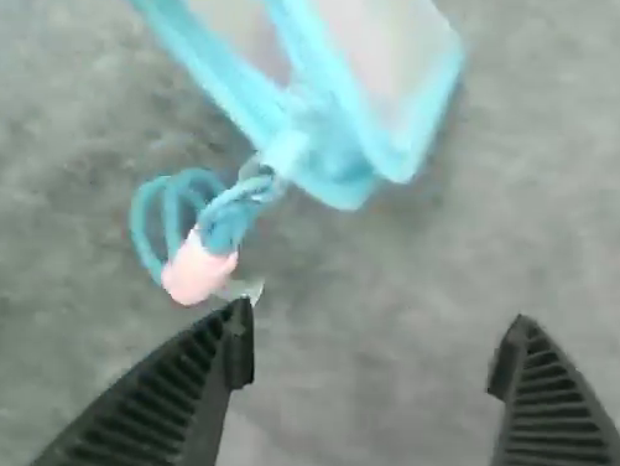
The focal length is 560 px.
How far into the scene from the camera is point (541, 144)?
31.3cm

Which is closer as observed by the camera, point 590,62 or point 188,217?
point 188,217

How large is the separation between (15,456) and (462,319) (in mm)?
201

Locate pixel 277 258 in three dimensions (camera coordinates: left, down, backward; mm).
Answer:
(15, 12, -255)

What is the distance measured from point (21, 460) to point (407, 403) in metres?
0.16

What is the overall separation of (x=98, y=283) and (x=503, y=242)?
19.8 centimetres

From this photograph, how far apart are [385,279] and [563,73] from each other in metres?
0.17

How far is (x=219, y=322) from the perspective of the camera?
0.386 ft

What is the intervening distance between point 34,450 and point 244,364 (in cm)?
14.3

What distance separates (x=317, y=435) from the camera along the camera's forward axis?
24.4 centimetres

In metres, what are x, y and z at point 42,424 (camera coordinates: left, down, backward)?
(0.103, 0.074, -0.216)

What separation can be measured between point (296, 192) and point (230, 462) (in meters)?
0.12

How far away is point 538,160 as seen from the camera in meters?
0.31

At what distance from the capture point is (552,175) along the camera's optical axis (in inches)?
12.23

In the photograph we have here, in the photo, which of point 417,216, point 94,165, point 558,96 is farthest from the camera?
point 558,96

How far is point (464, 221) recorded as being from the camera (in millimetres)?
288

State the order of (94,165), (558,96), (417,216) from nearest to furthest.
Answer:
(94,165)
(417,216)
(558,96)

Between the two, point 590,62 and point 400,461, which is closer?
point 400,461

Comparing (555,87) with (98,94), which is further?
(555,87)

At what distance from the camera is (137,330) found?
0.23 m

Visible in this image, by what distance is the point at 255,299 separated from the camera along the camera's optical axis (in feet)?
0.81

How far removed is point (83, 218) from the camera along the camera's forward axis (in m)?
0.24

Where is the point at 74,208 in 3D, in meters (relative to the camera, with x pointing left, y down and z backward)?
(0.100, -0.010, -0.236)
